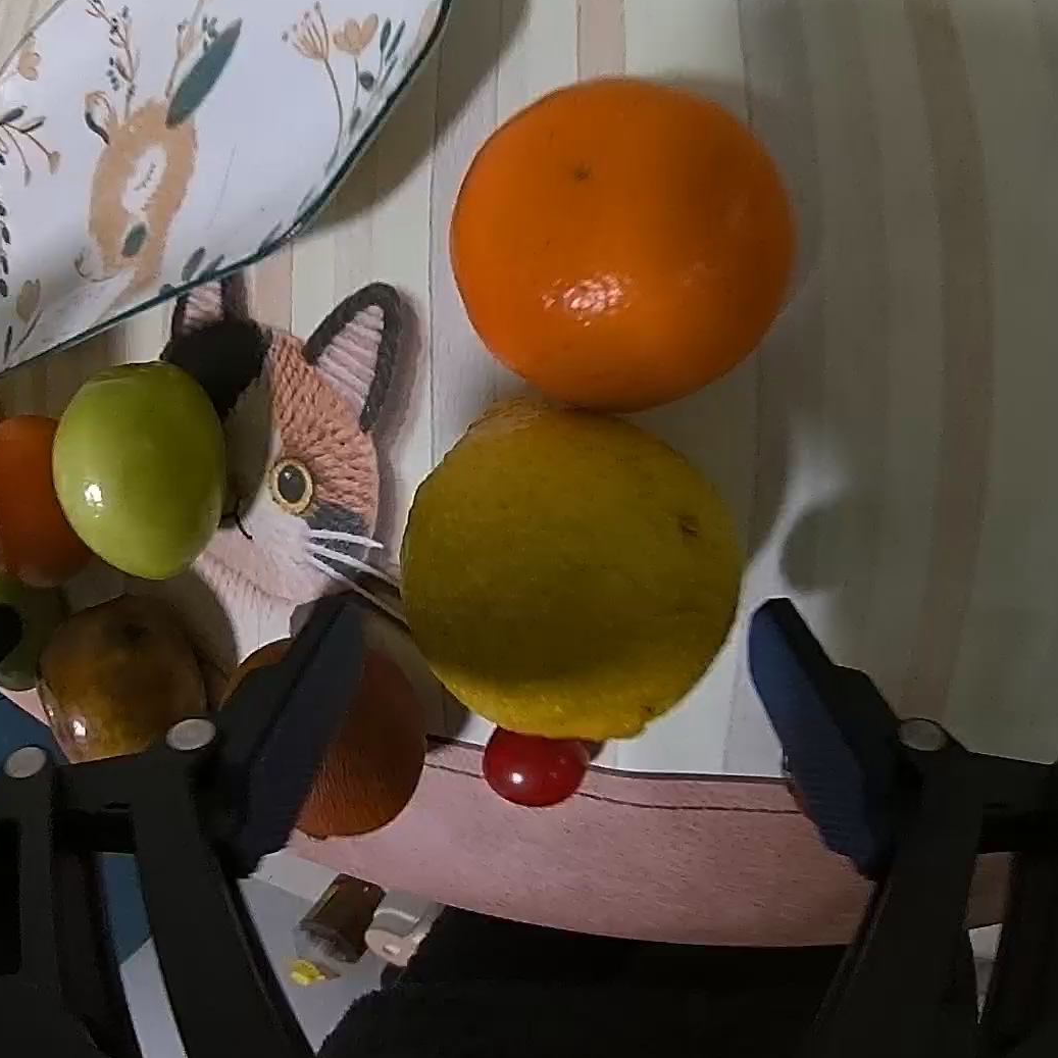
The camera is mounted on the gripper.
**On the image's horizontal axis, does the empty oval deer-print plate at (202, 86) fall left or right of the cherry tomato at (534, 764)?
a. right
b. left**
b

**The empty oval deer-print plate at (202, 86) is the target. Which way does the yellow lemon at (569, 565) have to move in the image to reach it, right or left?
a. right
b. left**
b

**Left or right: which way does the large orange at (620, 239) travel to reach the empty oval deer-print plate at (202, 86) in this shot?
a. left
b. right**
a

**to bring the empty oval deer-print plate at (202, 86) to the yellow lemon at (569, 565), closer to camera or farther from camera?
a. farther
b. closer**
b

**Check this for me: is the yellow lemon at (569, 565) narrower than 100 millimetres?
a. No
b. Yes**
b

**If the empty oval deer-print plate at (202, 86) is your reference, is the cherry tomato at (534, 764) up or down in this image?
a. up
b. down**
b

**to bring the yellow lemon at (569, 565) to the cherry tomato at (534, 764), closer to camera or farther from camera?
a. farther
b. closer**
a

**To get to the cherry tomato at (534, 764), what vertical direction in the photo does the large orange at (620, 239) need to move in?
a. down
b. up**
a

